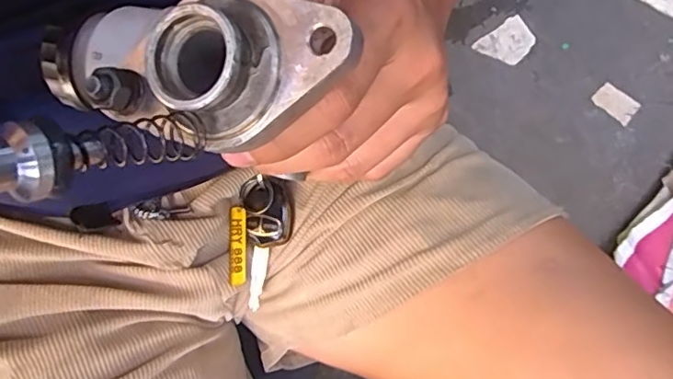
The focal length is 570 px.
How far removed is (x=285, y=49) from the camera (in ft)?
0.548

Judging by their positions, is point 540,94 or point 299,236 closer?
point 299,236

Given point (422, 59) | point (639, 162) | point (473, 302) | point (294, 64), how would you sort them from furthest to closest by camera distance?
1. point (639, 162)
2. point (473, 302)
3. point (422, 59)
4. point (294, 64)

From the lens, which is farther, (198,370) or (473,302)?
(198,370)

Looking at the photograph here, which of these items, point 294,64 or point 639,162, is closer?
point 294,64

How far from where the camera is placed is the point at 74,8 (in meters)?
0.245

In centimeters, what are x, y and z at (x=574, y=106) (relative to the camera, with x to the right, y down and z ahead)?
(46.6, -16.3, 111.6)

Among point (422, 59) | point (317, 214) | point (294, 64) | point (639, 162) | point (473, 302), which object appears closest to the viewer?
point (294, 64)

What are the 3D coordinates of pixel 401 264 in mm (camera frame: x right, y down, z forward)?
(41, 48, 363)

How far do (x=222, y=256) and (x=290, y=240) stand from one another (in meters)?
0.047

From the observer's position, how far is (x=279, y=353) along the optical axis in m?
0.447

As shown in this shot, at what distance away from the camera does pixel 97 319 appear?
1.170ft

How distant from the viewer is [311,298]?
38.8 cm

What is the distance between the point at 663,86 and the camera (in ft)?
3.685

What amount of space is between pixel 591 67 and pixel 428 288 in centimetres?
96.7

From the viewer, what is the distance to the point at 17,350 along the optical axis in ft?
1.093

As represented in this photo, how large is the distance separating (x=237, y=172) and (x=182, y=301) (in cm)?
9.0

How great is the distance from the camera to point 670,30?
117.0cm

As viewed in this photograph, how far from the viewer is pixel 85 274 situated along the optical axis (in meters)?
0.368

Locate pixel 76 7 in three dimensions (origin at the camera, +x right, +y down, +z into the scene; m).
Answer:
(-0.112, -0.078, 0.245)

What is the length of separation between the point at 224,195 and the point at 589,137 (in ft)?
2.985

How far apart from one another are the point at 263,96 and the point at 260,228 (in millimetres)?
222

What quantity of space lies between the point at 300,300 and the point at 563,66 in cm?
95.6
